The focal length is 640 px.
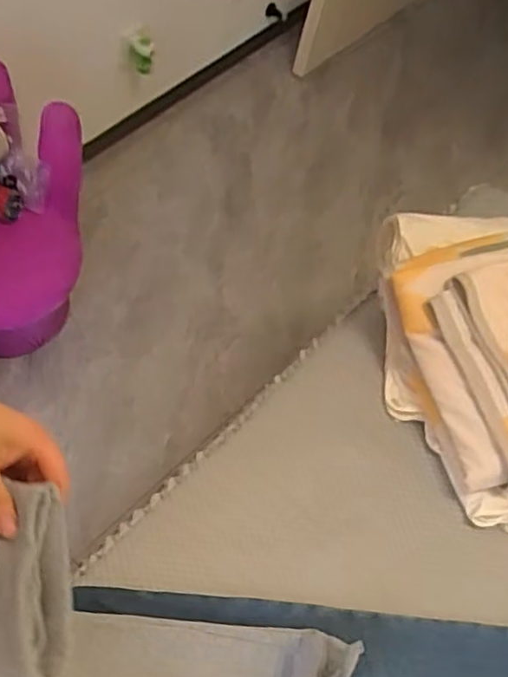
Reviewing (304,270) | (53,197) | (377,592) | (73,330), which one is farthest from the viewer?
(304,270)

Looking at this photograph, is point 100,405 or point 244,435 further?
point 100,405

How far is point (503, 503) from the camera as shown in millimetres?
988

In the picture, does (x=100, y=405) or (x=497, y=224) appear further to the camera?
(x=100, y=405)

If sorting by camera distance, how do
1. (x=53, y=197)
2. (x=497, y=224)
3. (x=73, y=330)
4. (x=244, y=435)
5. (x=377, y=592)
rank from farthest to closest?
(x=73, y=330)
(x=53, y=197)
(x=497, y=224)
(x=244, y=435)
(x=377, y=592)

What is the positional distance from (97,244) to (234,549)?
1.124 metres

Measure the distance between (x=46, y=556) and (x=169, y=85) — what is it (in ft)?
5.539

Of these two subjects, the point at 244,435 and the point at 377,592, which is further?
the point at 244,435

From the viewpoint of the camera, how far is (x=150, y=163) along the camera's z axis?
6.233 feet

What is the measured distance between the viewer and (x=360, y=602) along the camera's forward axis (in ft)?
2.861

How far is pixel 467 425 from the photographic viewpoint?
0.999 meters

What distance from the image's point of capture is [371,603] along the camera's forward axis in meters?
0.877

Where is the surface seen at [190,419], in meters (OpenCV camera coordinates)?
(-0.161, 0.206, 1.595)

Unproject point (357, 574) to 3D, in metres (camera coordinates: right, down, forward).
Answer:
(0.146, 0.335, 0.900)

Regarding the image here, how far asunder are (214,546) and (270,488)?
0.134 m

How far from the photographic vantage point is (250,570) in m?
0.873

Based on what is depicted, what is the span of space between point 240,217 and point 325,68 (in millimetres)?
500

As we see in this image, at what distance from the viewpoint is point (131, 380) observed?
1621mm

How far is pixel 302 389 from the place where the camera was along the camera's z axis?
1103mm

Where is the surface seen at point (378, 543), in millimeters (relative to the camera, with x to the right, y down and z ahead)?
(179, 301, 942)

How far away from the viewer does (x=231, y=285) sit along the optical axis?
6.060 ft

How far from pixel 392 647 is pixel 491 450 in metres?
0.316

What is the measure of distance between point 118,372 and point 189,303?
0.265 m
